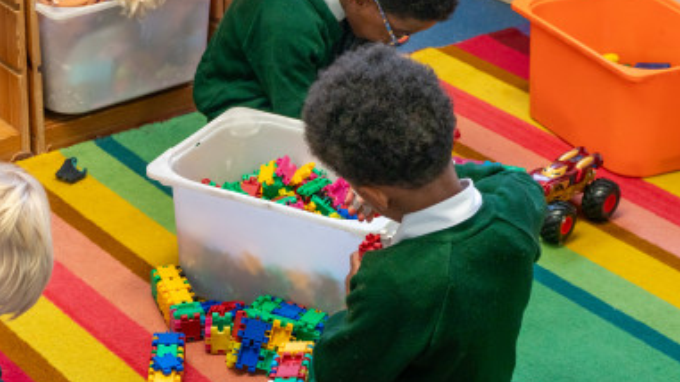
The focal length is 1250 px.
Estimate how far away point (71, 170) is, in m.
2.560
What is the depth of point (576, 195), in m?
2.395
